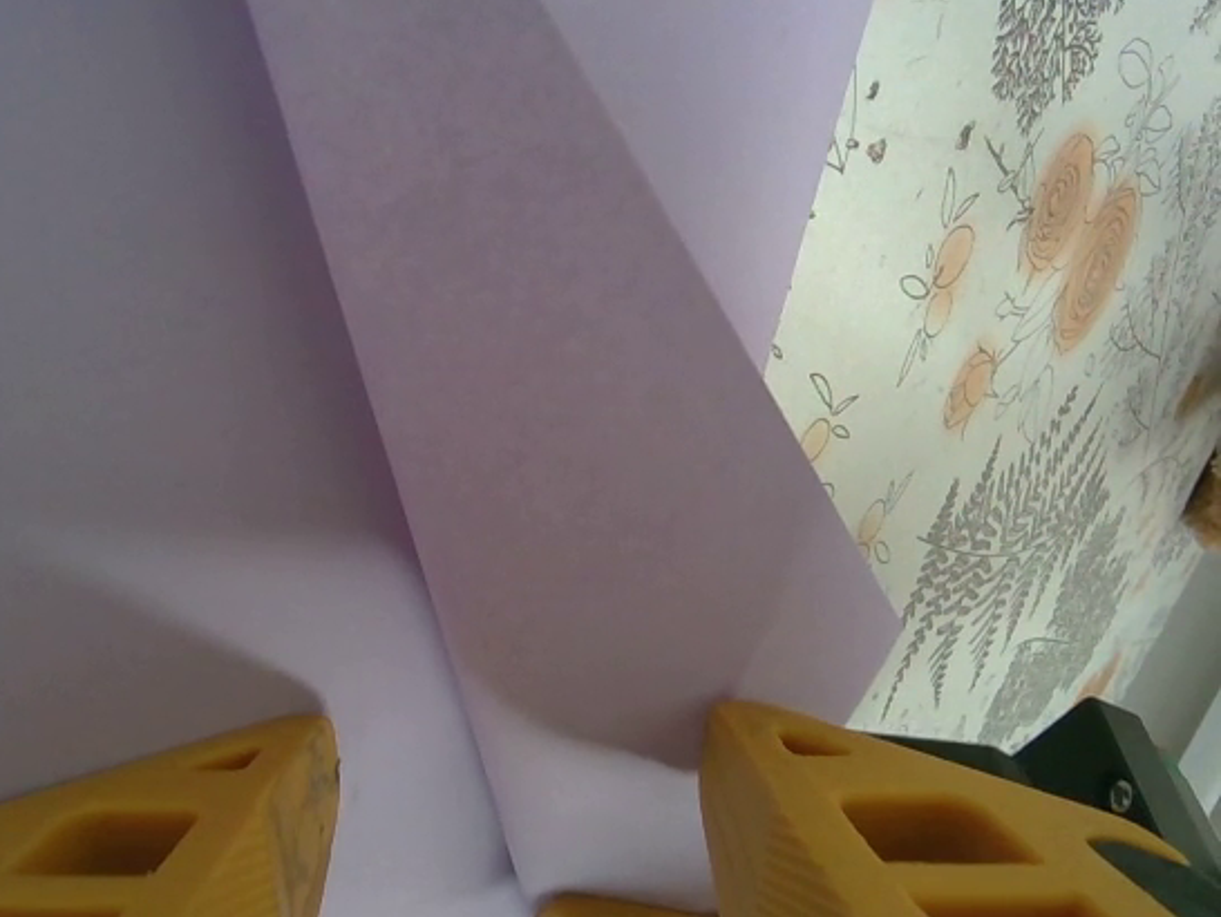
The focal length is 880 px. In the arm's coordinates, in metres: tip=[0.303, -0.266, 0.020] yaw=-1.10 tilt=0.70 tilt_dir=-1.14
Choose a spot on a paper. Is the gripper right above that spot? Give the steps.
Paper: pixel (636, 553)
Where the gripper would land: (502, 738)
Error right in the picture ≈ 0.010 m
Error up in the picture ≈ 0.025 m
Picture right, in the arm's axes = (cos(yaw), sin(yaw)) = (cos(-1.10), sin(-1.10)) = (0.454, -0.891)
Picture up, in the arm's axes = (-sin(yaw), cos(yaw)) = (0.891, 0.454)
Move = error right × picture right + error up × picture up = 0.010 × (0.454, -0.891) + 0.025 × (0.891, 0.454) = (0.027, 0.002) m
Goal = tip + move = (0.303, -0.266) + (0.027, 0.002) = (0.330, -0.264) m
Length of the move = √(0.027² + 0.002²) = 0.027 m
Lined up (within 0.02 m)? 0.027 ≥ 0.02, so no
